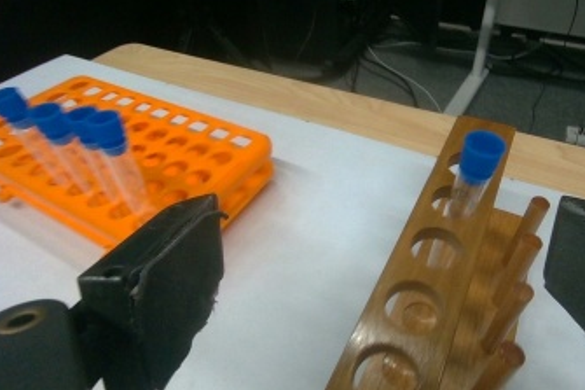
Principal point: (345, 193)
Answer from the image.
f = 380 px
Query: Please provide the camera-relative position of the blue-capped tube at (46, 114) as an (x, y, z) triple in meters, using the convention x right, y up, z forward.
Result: -0.155, 0.041, 0.195
